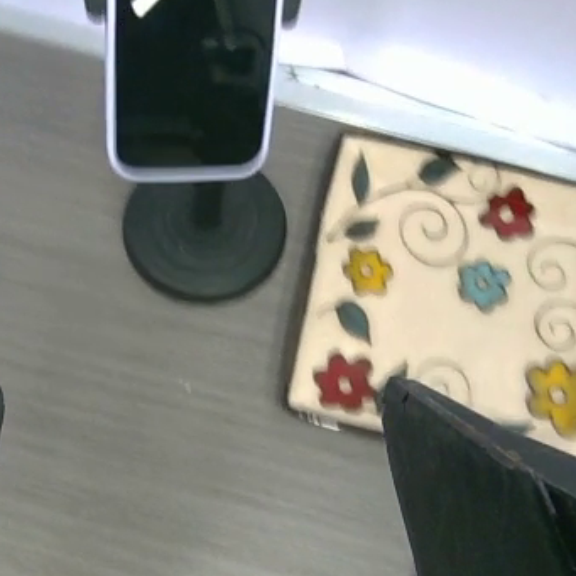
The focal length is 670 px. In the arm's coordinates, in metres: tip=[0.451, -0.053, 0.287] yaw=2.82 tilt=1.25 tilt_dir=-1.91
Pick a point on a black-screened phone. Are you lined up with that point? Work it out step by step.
Black-screened phone: pixel (196, 38)
Going straight down, the gripper lands at: (169, 505)
Offset right in the picture ~ 0.005 m
Offset up in the picture ~ 0.170 m
Picture right, in the arm's axes = (cos(yaw), sin(yaw)) = (cos(2.82), sin(2.82)) = (-0.949, 0.316)
Picture up, in the arm's axes = (-sin(yaw), cos(yaw)) = (-0.316, -0.949)
Move = offset right * picture right + offset up * picture up = 0.005 * (-0.949, 0.316) + 0.170 * (-0.316, -0.949) = (-0.058, -0.160) m
Target = tip + move = (0.451, -0.053) + (-0.058, -0.160) = (0.393, -0.213) m
Length of the move = sqrt((-0.058)**2 + (-0.160)**2) = 0.170 m
Lined up (within 0.02 m)? 0.170 >= 0.02, so no
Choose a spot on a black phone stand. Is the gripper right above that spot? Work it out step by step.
Black phone stand: pixel (205, 237)
Going straight down, the gripper lands at: (169, 505)
Offset right in the picture ~ 0.021 m
Offset up in the picture ~ 0.168 m
Picture right, in the arm's axes = (cos(yaw), sin(yaw)) = (cos(2.82), sin(2.82)) = (-0.949, 0.316)
Picture up, in the arm's axes = (-sin(yaw), cos(yaw)) = (-0.316, -0.949)
Move = offset right * picture right + offset up * picture up = 0.021 * (-0.949, 0.316) + 0.168 * (-0.316, -0.949) = (-0.073, -0.153) m
Target = tip + move = (0.451, -0.053) + (-0.073, -0.153) = (0.378, -0.206) m
Length of the move = sqrt((-0.073)**2 + (-0.153)**2) = 0.170 m
Lined up (within 0.02 m)? 0.170 >= 0.02, so no
